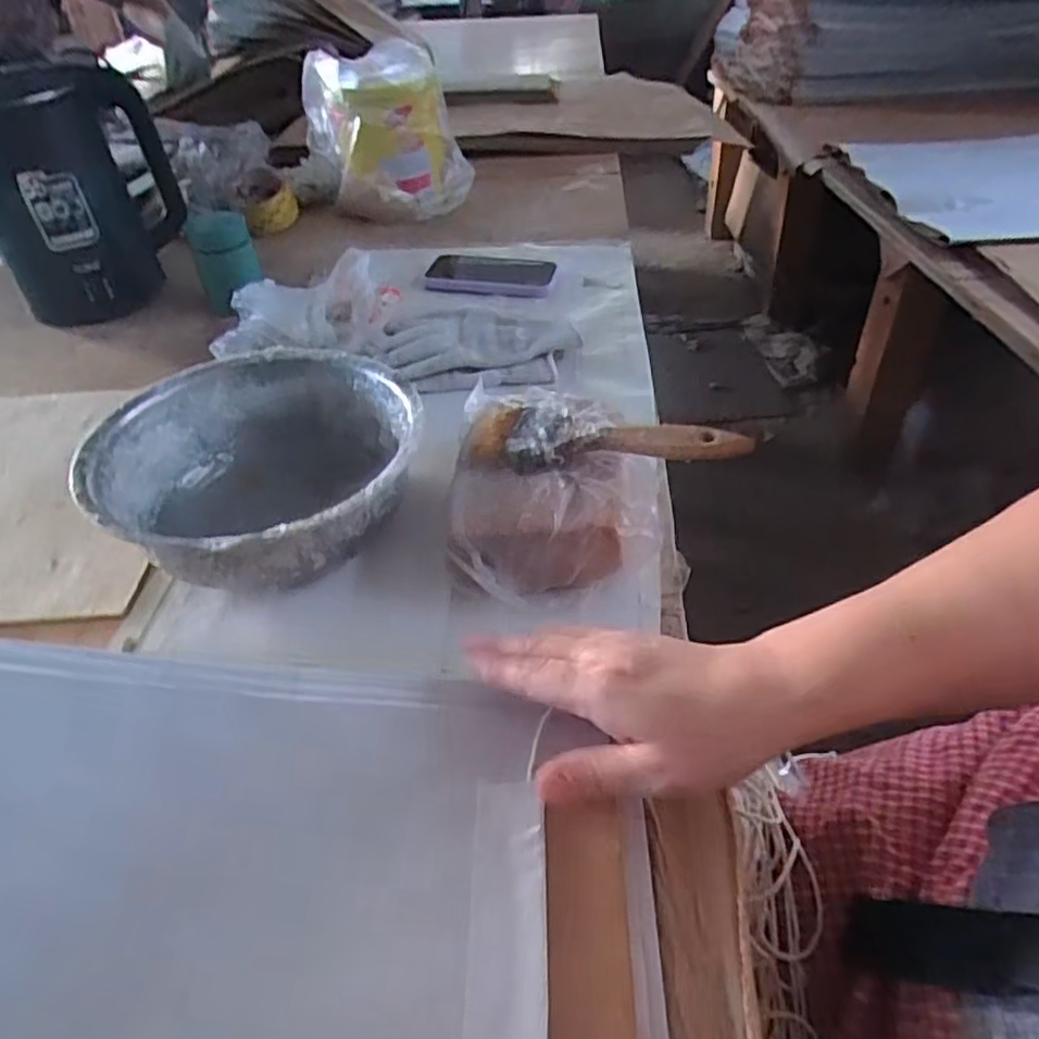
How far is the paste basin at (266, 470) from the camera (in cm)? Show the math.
Endpoints: (68, 470), (410, 470)
True span ≈ 24.1 cm
Span in pixels = 410 - 68 = 342 px
Focal length ≈ 700 px
Depth = focal length × true span / span in pixels = 700 × 24.1 / 342 = 49.3 cm
